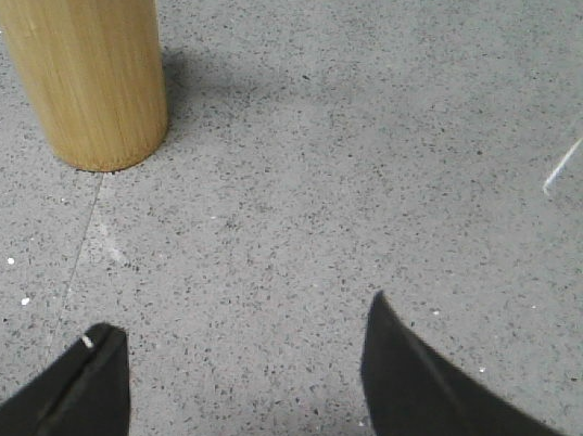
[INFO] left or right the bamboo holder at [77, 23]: left
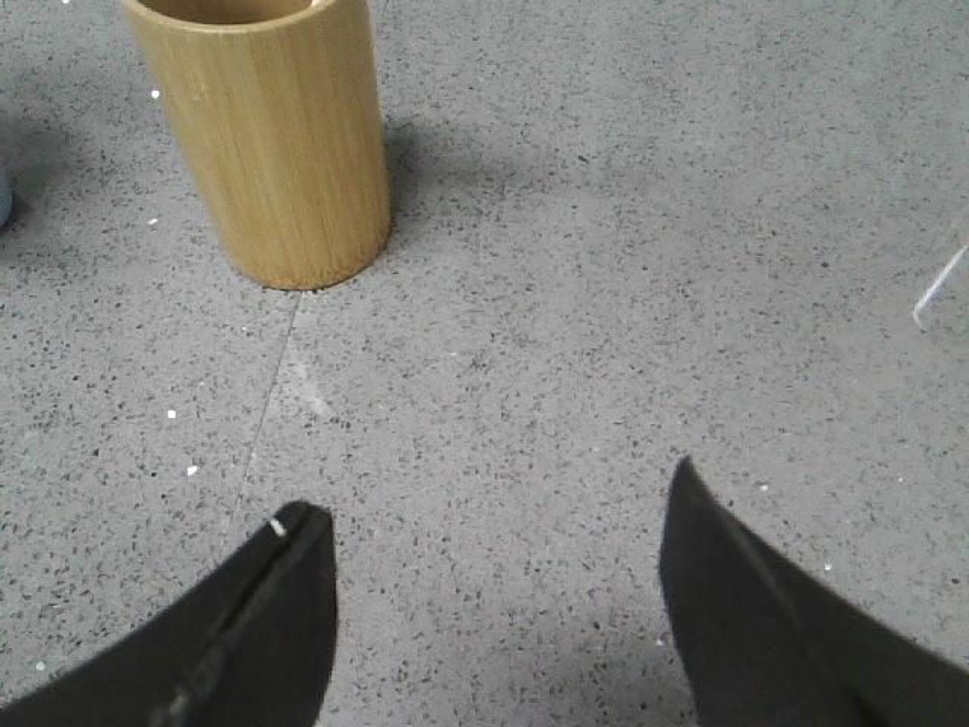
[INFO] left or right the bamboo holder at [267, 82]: left
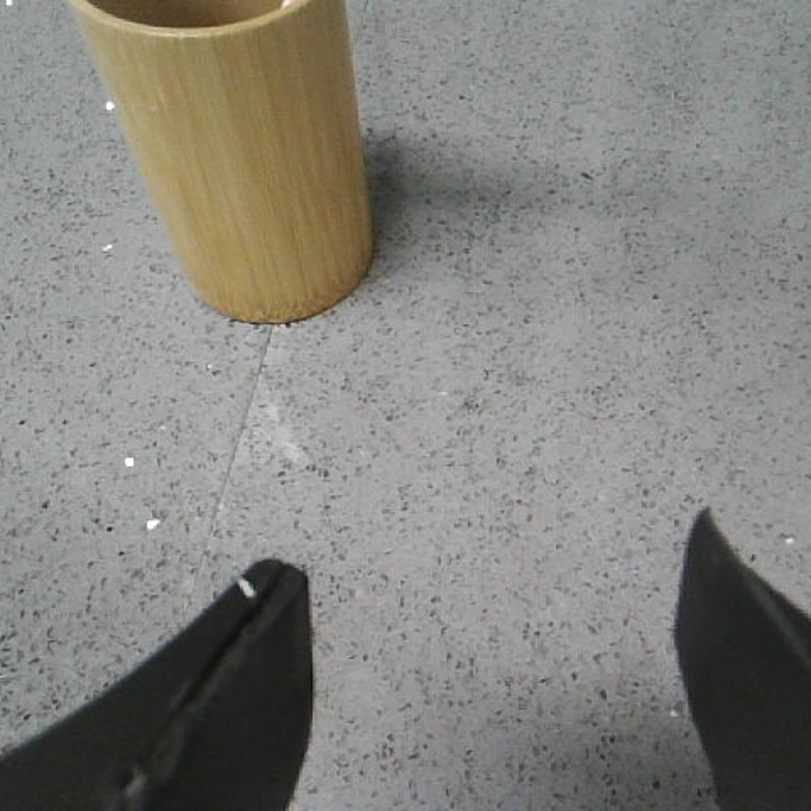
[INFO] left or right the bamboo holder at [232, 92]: left
